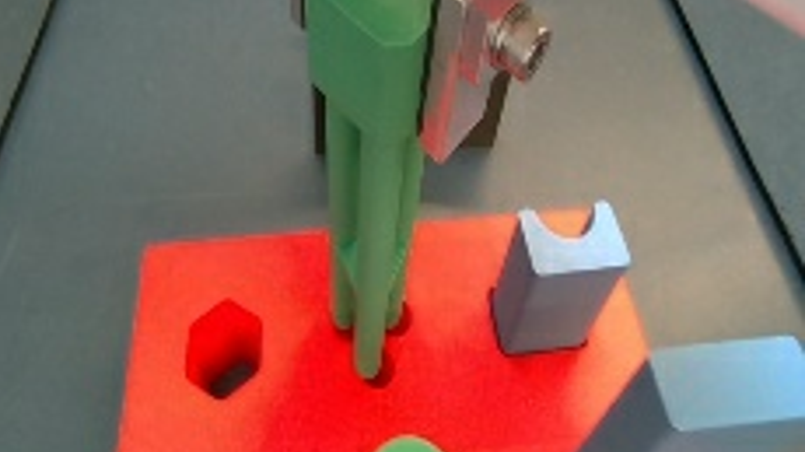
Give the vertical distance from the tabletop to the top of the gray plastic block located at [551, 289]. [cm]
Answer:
9.9 cm
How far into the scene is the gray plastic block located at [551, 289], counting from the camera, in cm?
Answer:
20.9 cm
